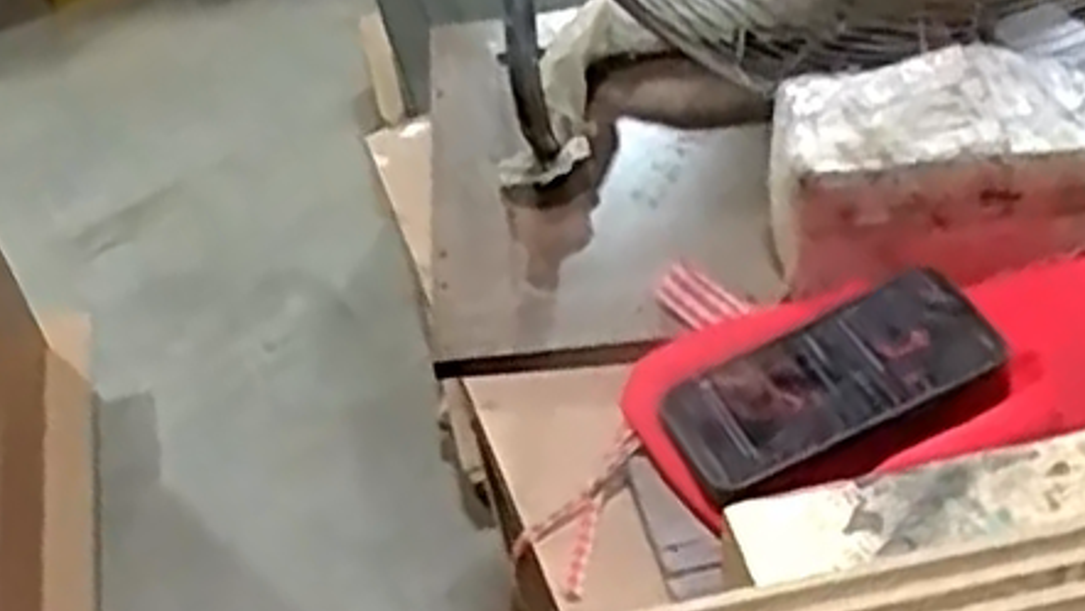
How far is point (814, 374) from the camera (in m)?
0.699
